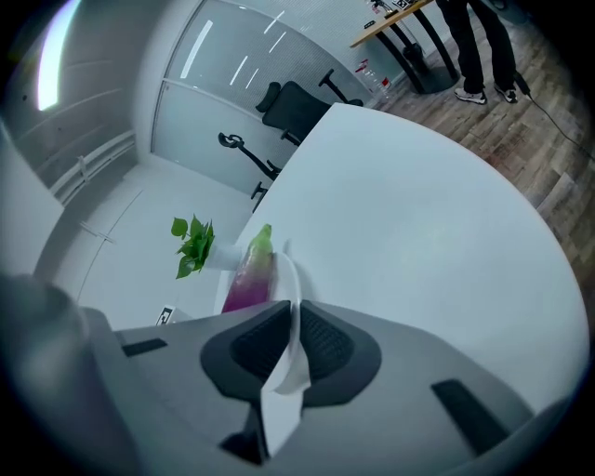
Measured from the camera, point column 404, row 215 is 3 in away.
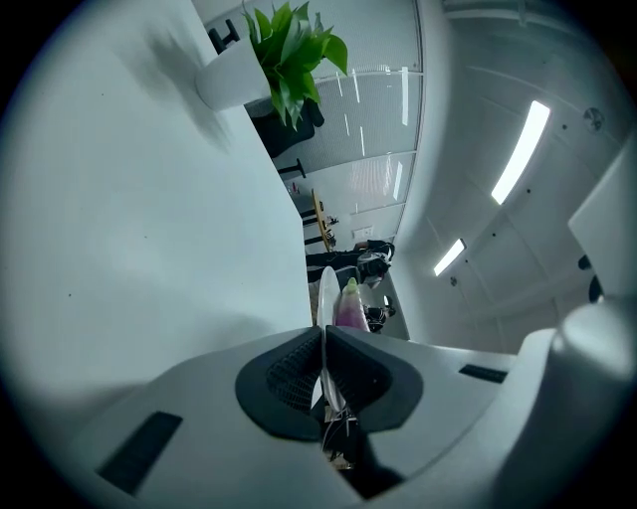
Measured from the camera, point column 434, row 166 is 82 in away.
